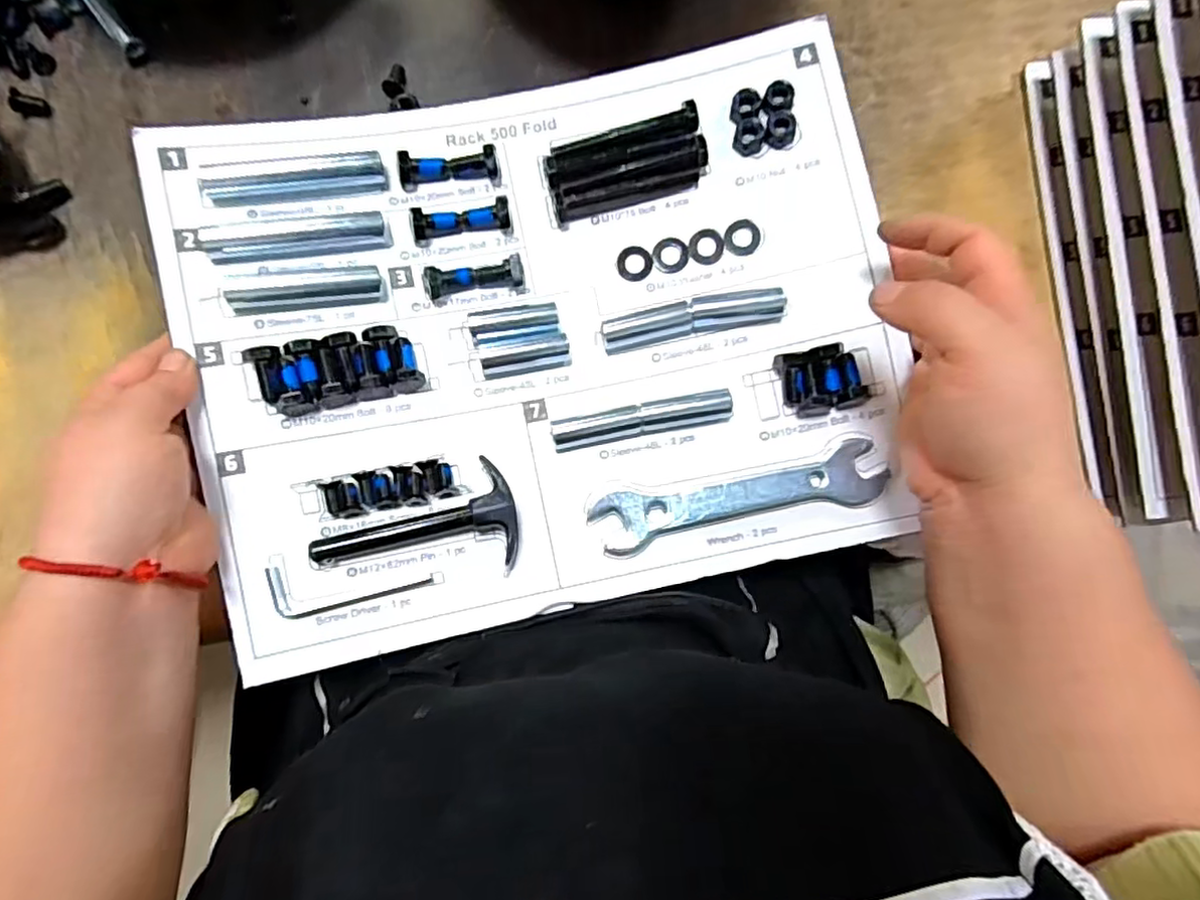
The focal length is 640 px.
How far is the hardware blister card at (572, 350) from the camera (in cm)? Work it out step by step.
Opposite edges: (196, 409), (884, 271)
Actual span ~ 37.2 cm
Span in the image = sqrt((884 - 196)**2 + (409 - 271)**2) = 702 px
Distance = focal length * actual span / span in the image = 640 * 37.2 / 702 = 33.9 cm
